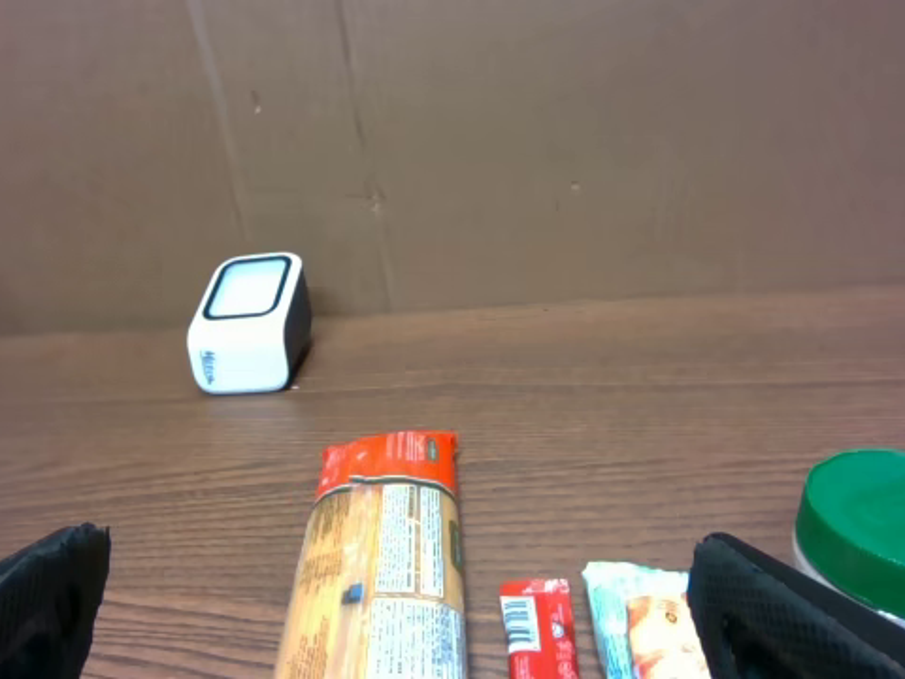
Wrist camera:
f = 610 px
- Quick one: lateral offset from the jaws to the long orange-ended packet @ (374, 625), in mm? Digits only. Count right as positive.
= -12
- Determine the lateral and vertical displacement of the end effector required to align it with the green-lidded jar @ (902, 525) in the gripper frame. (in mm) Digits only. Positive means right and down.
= [+174, +76]
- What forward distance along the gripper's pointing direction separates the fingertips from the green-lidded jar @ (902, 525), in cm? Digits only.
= 9.4
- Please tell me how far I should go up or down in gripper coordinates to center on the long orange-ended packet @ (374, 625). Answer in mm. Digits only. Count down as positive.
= +152
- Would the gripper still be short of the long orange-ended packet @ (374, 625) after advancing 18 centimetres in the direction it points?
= no
